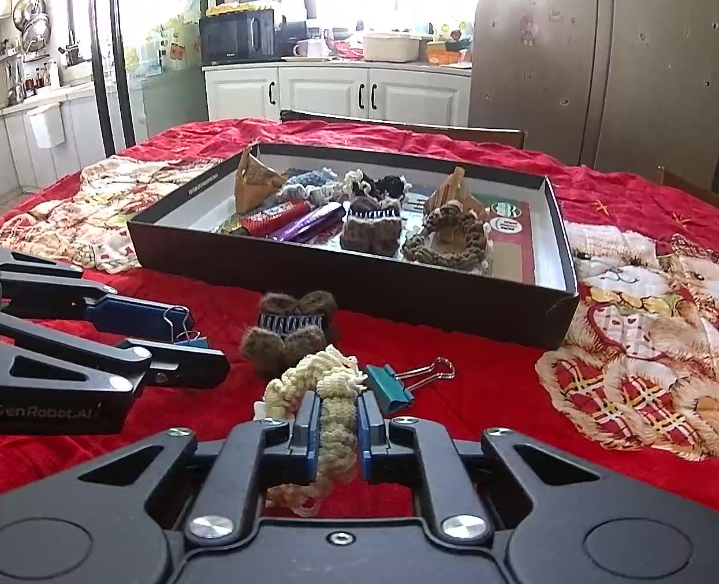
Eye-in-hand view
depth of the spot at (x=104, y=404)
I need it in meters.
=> 0.12
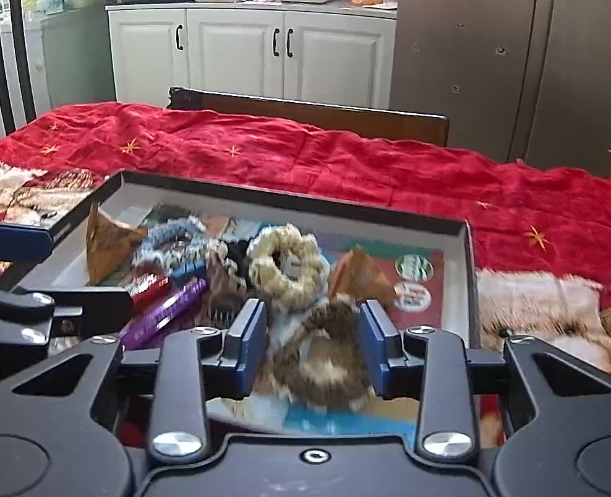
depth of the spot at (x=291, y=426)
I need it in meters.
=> 0.24
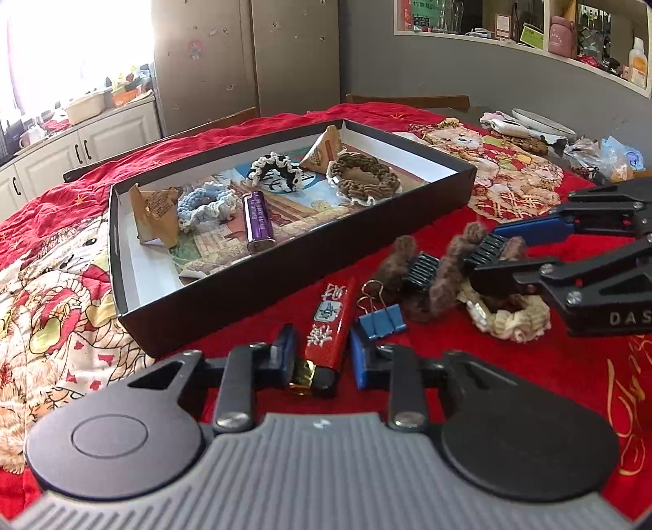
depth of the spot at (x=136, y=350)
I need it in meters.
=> 0.16
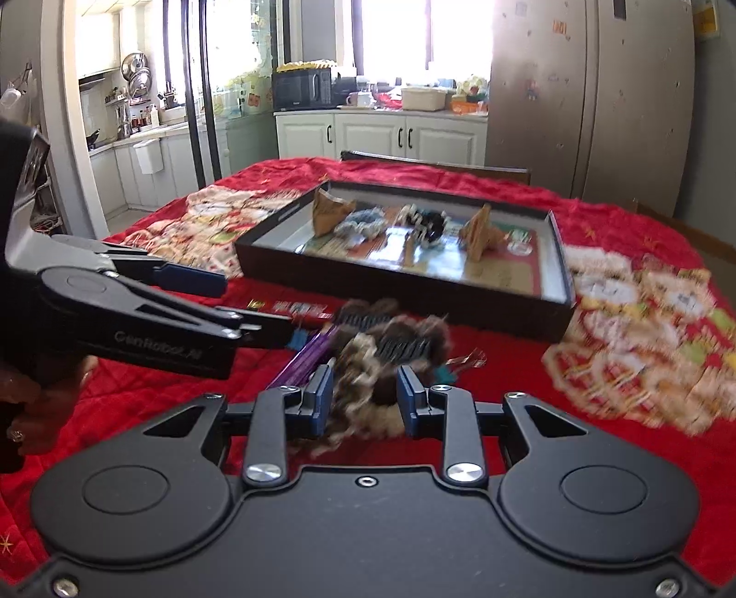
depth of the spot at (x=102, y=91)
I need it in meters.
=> 2.51
